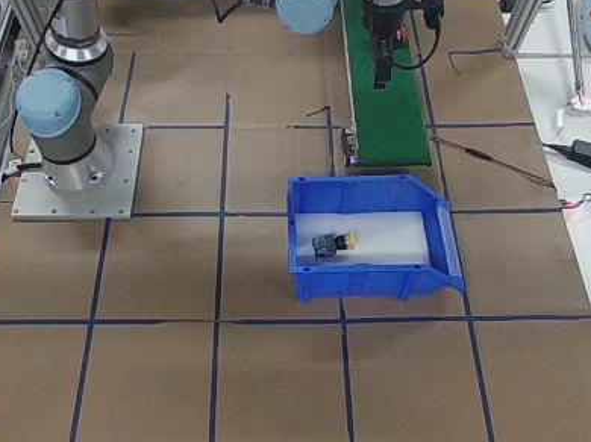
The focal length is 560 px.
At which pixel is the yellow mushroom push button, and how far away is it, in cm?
(325, 245), 107.9 cm
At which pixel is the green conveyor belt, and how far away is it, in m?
(390, 123), 1.212 m
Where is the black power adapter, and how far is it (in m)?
(584, 152), 1.327 m
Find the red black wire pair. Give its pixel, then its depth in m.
(475, 153), 1.251 m
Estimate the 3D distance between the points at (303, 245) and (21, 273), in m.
0.564
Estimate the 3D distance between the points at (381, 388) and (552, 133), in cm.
81.5
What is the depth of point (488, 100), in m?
1.329
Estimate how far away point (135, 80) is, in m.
1.371
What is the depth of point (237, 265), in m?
1.120
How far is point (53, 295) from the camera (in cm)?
108.7
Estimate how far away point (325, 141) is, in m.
1.272
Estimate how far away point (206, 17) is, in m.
1.489
